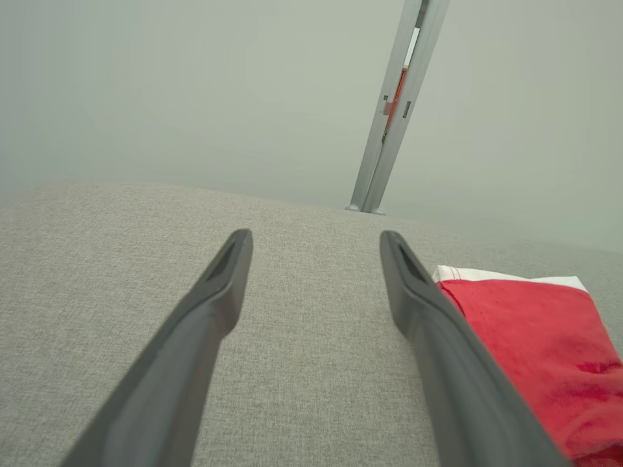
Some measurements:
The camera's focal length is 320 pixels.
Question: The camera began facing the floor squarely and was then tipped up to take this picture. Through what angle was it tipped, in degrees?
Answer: 57°.

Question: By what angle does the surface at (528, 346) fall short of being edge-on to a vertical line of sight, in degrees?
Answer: 84°.

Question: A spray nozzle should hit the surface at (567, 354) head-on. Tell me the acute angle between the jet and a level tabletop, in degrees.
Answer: 62°.

